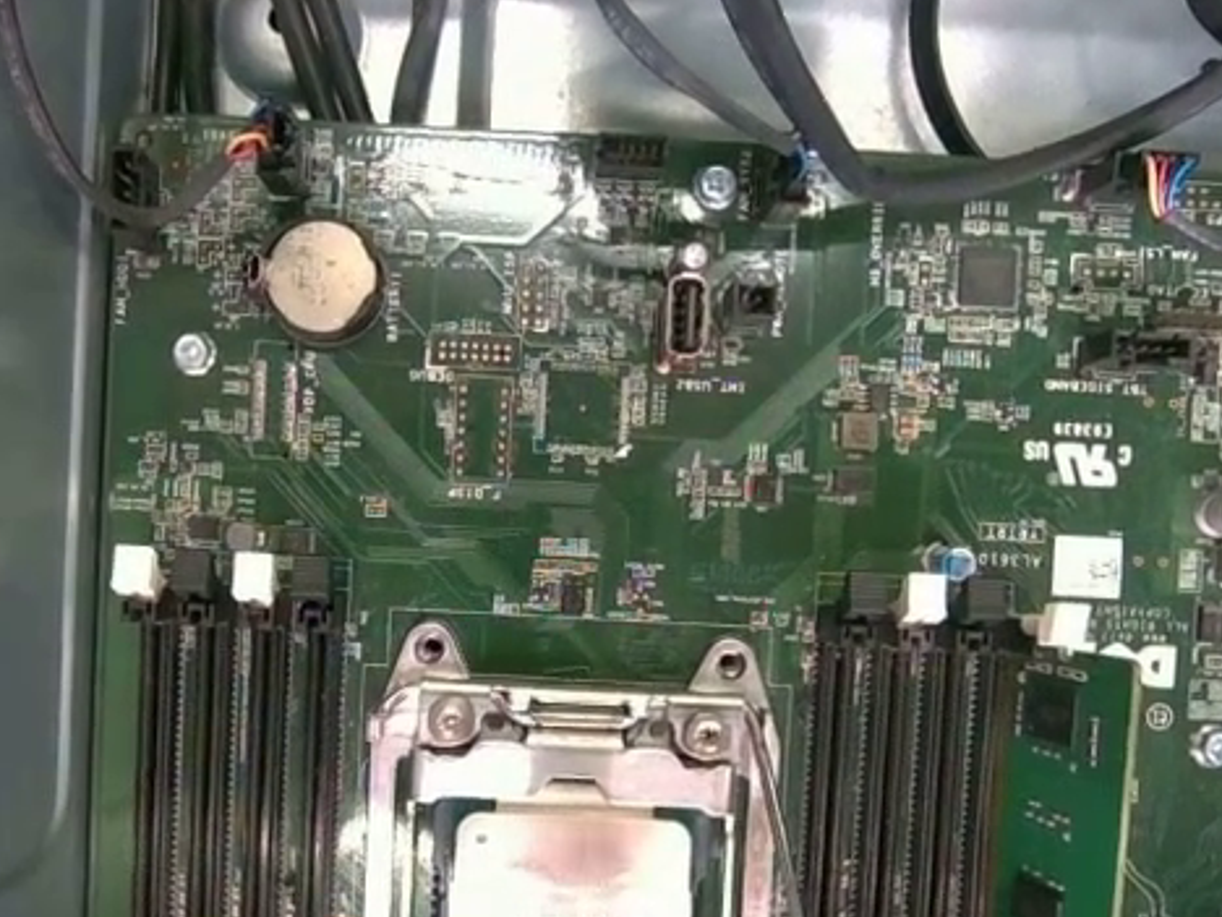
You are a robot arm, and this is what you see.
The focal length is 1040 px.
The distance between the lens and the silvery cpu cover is 18.8 cm.
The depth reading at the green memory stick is 17.2 cm.
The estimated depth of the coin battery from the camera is 18.5 cm.
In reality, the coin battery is 2.2 cm wide.
